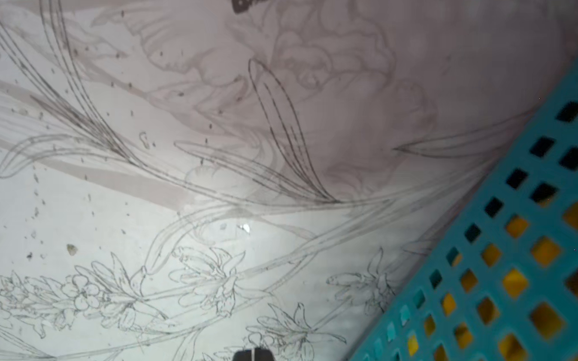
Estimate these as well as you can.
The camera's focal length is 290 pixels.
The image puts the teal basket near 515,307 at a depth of 3.4 in.
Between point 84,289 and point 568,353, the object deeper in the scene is point 84,289.
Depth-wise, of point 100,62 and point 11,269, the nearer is point 100,62.
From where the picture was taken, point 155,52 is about 4.0 in away.
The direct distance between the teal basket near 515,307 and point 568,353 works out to 0.6 in.
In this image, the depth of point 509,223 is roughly 4.0 in.
